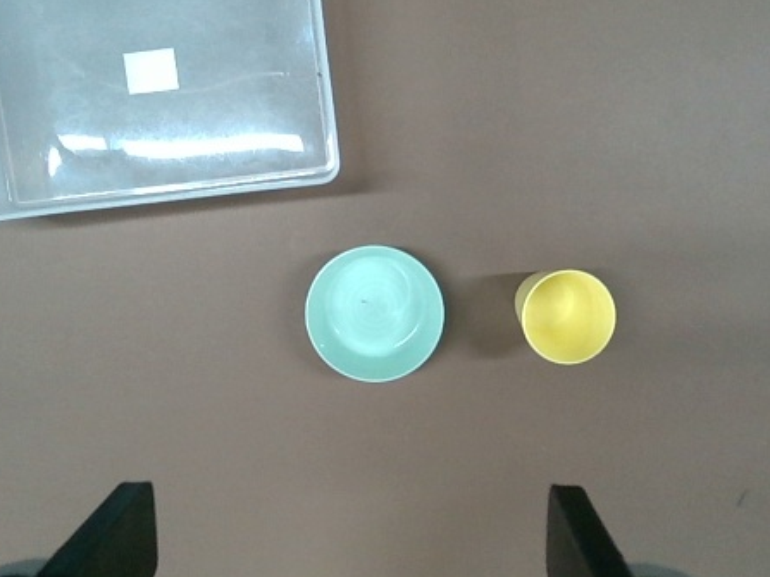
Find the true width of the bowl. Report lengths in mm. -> 123 millimeters
